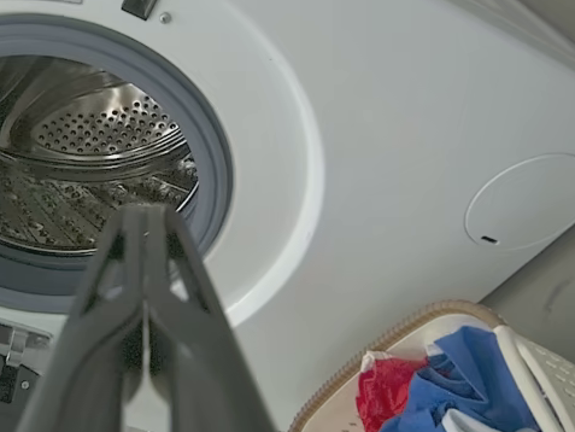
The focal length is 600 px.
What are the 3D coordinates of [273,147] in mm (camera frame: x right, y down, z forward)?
(-14, -59, 523)

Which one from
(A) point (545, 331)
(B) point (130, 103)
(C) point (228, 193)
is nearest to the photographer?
(C) point (228, 193)

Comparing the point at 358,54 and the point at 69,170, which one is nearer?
the point at 358,54

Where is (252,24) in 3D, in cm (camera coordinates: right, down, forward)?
(-2.5, -13.7, 42.8)

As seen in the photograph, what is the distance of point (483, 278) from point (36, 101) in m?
0.645

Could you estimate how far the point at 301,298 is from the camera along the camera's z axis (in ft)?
2.090

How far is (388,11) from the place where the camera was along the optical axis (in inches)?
17.39

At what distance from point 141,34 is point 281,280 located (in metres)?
0.290

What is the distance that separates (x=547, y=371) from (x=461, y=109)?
0.667 feet

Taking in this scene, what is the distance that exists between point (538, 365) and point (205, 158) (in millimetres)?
290

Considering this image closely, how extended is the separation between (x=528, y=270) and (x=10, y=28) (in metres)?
0.564

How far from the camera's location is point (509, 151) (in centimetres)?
55.3

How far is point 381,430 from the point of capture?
1.942ft

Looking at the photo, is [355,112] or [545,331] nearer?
[355,112]

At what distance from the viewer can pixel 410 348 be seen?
0.601 meters

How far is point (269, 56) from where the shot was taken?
461 mm

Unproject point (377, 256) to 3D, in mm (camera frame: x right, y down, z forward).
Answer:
(82, 38, 612)

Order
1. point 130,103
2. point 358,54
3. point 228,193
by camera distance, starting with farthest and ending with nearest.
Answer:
point 130,103 > point 228,193 > point 358,54

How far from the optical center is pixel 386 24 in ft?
1.469

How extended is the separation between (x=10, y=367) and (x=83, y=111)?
42.7cm

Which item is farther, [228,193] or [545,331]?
[545,331]

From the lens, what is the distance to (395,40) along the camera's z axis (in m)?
0.458

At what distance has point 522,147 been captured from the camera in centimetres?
55.4
